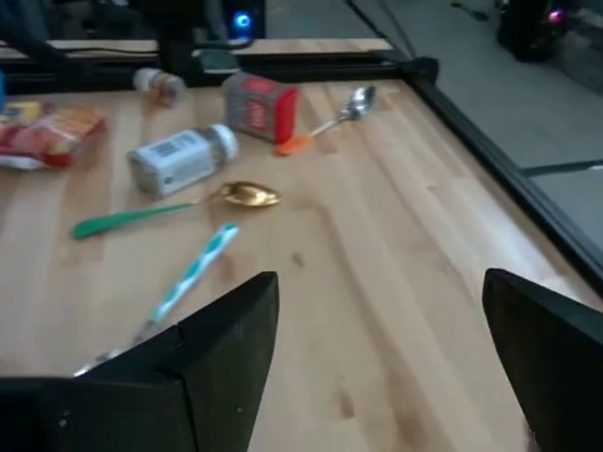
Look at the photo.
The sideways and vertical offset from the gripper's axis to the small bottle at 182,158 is 7.4 inches to the left and 1.2 inches down.
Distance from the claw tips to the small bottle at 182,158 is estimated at 14.8 inches.
